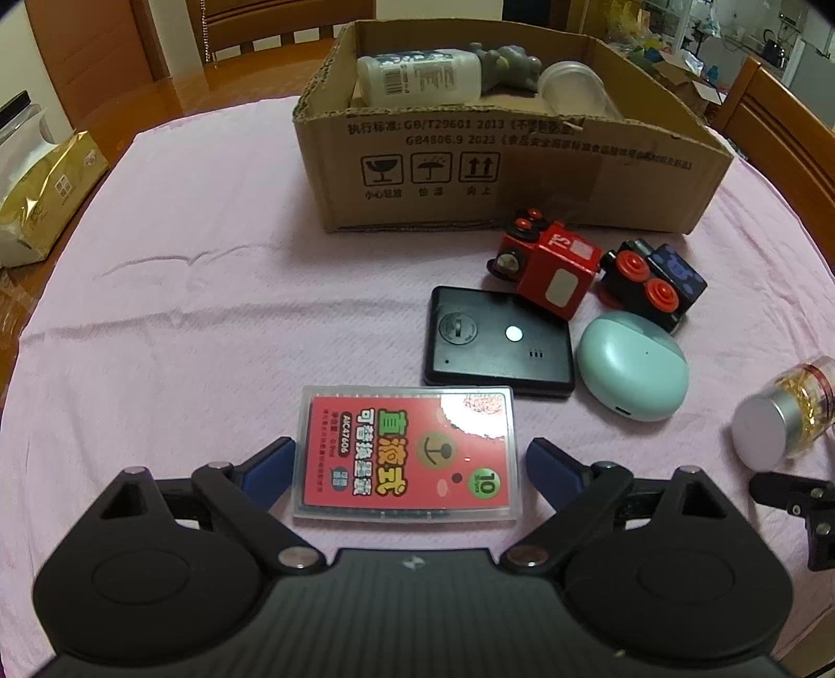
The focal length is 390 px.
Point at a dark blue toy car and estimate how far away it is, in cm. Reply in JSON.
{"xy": [653, 285], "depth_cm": 16.4}
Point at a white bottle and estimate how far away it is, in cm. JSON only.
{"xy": [418, 79], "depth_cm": 22.6}
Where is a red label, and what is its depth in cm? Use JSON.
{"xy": [407, 451], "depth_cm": 14.1}
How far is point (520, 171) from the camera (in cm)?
17.9
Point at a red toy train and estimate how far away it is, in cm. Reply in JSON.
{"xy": [548, 266], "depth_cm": 16.1}
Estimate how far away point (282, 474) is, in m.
0.127
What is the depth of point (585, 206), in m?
0.199
